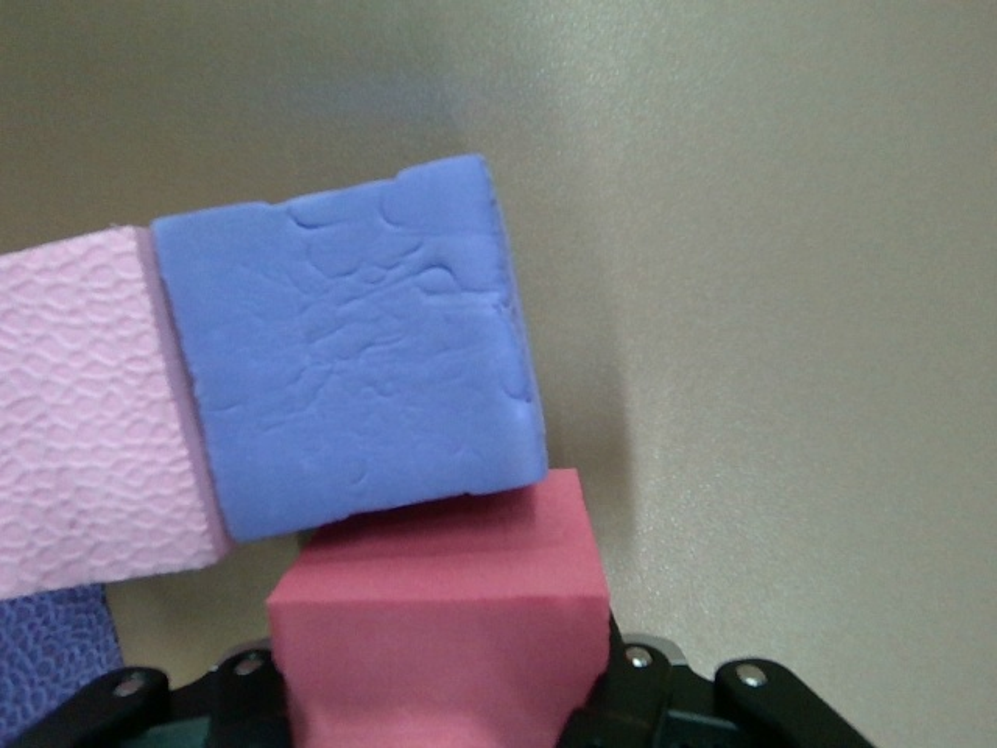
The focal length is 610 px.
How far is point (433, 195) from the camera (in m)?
0.104
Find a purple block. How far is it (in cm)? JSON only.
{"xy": [351, 376], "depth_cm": 10.7}
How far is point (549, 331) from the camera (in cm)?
16.1
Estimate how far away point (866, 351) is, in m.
0.159
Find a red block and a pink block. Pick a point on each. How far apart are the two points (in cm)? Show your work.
Red block: pixel (438, 625), depth ≈ 10.2 cm
Pink block: pixel (78, 423), depth ≈ 10.5 cm
Offset in the image plane ≈ 7.2 cm
Depth offset = 10.5 - 10.2 = 0.3 cm
Total distance = sqrt(offset in the image plane^2 + depth offset^2) = sqrt(7.2^2 + 0.3^2) = 7.2 cm
